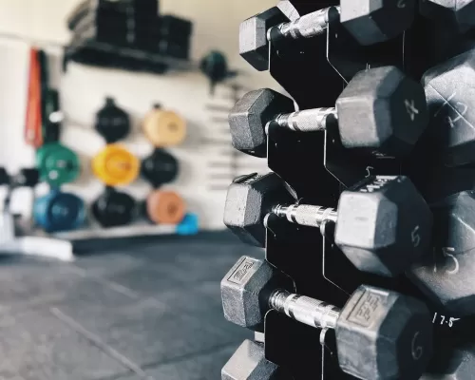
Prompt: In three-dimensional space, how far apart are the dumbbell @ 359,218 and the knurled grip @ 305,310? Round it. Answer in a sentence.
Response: That's roughly 11cm.

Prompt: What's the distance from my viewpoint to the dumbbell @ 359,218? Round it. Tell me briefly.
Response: Close to 71cm.

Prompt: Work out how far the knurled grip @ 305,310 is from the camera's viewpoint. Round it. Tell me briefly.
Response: Approximately 74cm.

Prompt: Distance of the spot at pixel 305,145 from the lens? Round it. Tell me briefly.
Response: About 76cm.

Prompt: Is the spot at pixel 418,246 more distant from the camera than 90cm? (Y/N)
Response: N

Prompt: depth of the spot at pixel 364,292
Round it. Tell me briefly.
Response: Estimated at 72cm.

